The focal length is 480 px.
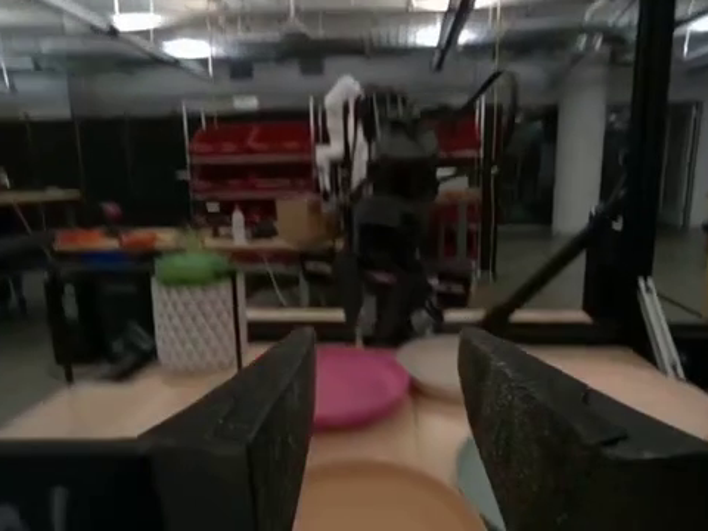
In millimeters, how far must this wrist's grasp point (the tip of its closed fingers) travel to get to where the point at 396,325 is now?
632

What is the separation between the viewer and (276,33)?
14.127ft

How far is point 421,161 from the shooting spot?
0.489 metres

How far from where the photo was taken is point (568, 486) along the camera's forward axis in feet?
0.210

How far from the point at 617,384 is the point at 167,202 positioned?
403.2 centimetres

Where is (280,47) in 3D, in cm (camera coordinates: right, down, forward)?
(-66.3, -197.8, 434.2)

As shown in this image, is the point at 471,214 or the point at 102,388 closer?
the point at 102,388

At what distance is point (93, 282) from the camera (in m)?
2.729

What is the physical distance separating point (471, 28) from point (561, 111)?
111.5 cm

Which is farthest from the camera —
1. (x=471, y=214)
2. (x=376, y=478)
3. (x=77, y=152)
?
(x=77, y=152)

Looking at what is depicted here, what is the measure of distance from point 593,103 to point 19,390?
15.848 ft

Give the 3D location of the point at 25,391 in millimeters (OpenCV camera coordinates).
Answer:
(-1723, 662, 2474)

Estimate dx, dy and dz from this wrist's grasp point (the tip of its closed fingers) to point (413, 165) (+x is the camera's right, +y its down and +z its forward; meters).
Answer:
(0.051, -0.122, 0.382)

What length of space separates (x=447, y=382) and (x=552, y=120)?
444.5cm

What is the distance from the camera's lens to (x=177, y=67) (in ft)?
14.051

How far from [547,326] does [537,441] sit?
2.400ft

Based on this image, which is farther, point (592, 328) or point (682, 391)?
point (592, 328)

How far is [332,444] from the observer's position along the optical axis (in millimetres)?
477

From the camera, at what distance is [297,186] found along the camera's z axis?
12.312 feet

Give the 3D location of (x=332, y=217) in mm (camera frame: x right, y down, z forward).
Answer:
(-120, -270, 2698)

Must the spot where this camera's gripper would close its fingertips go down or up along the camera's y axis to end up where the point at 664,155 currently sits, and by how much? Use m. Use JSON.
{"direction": "up", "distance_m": 0.174}

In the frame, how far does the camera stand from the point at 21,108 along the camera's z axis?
13.908ft

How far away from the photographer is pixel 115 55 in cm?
422.3

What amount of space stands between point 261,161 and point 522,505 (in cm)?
380.7

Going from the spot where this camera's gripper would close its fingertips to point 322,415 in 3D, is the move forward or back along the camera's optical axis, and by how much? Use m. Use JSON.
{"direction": "forward", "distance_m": 0.396}

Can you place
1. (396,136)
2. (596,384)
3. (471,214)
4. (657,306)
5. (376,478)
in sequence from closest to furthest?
1. (376,478)
2. (396,136)
3. (596,384)
4. (657,306)
5. (471,214)

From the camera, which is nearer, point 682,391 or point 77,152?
point 682,391
